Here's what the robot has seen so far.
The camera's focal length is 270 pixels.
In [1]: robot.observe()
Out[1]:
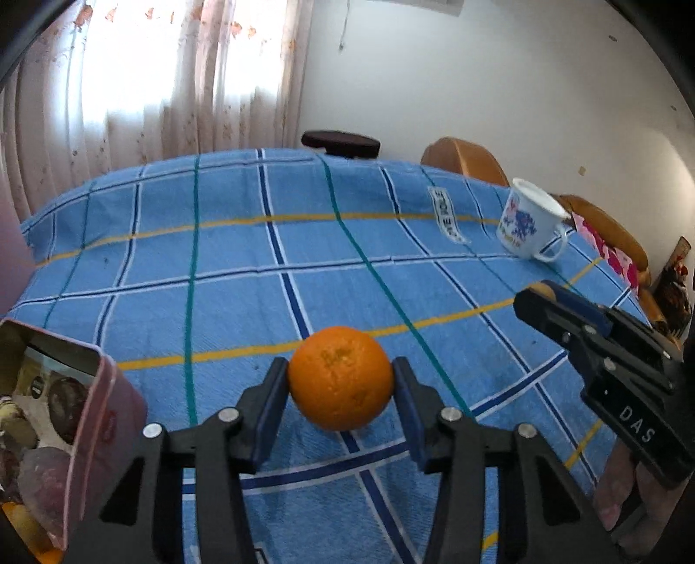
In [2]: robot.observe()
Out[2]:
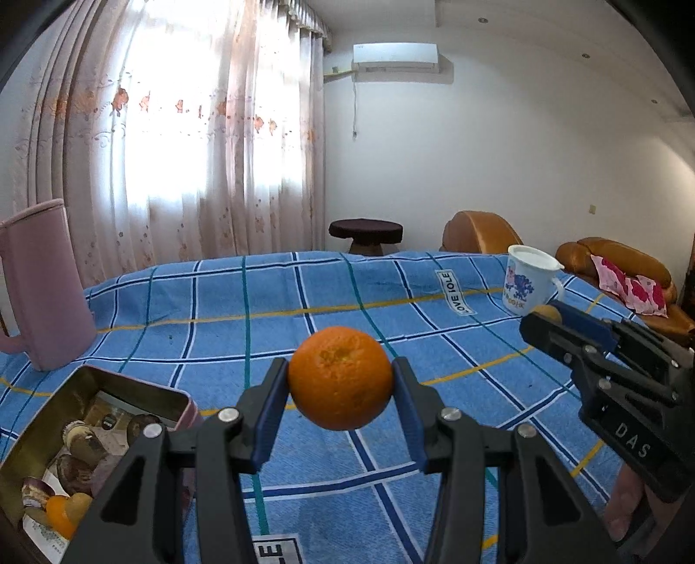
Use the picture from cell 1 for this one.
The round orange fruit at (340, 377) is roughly 4 cm across.
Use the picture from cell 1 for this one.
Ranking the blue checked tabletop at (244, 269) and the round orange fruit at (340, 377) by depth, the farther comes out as the blue checked tabletop.
